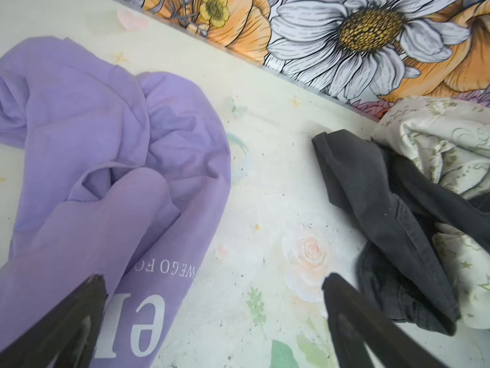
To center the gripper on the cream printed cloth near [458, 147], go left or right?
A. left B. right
B

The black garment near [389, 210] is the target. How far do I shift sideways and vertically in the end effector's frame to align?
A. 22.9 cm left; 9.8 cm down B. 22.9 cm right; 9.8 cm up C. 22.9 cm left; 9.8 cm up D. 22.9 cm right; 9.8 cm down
D

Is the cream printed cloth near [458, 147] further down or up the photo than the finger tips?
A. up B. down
A

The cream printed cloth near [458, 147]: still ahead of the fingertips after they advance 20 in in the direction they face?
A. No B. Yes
A

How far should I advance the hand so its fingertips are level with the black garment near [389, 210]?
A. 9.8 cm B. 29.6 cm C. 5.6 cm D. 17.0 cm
D

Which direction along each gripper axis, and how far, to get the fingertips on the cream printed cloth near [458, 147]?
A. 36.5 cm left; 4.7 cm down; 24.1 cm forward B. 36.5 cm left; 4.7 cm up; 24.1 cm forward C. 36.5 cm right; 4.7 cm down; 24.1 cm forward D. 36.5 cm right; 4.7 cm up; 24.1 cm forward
C

